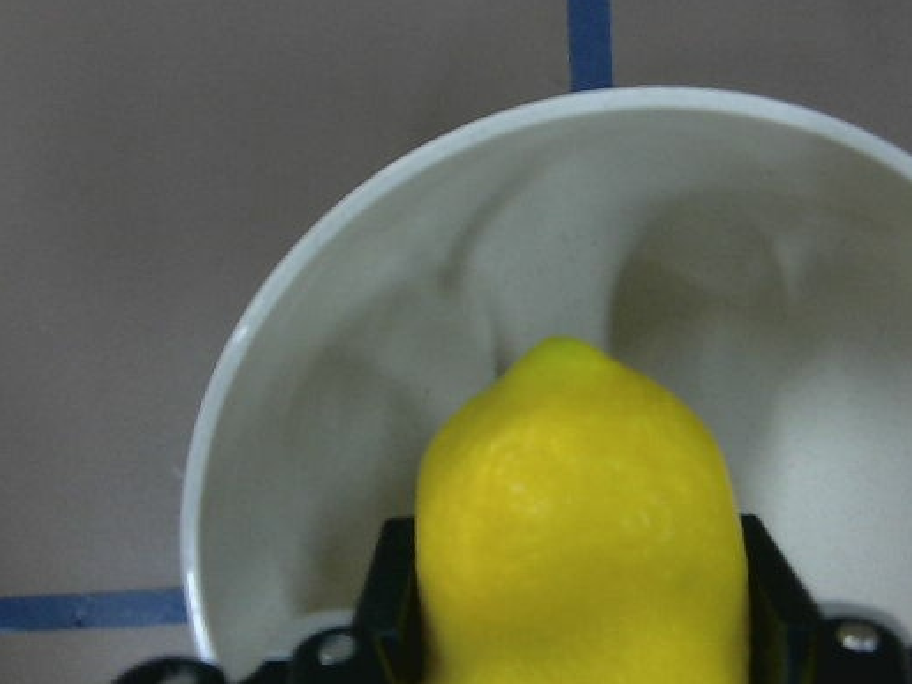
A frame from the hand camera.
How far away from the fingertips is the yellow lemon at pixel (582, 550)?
0.038 meters

